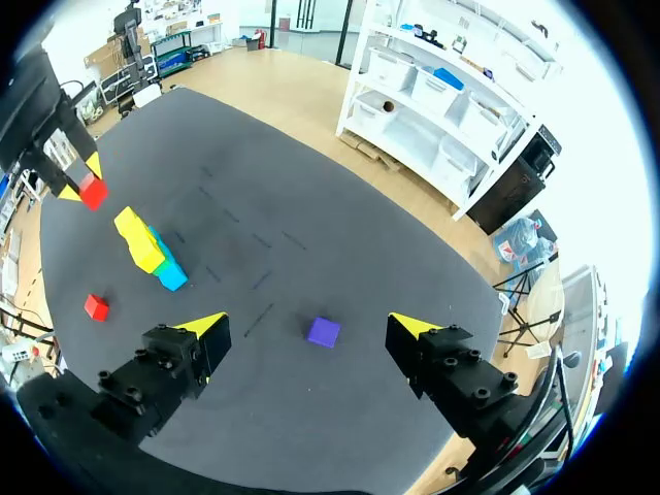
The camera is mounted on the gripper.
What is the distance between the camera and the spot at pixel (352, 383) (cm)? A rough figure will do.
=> Estimated at 23 centimetres.
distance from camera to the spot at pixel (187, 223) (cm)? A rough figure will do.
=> Maybe 31 centimetres.
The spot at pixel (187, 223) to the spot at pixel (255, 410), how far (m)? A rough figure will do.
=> Roughly 0.29 metres.
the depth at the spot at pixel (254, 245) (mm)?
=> 305 millimetres.
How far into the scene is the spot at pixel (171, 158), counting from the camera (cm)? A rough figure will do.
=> 36 centimetres.
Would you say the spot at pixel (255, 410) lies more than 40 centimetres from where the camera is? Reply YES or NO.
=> NO
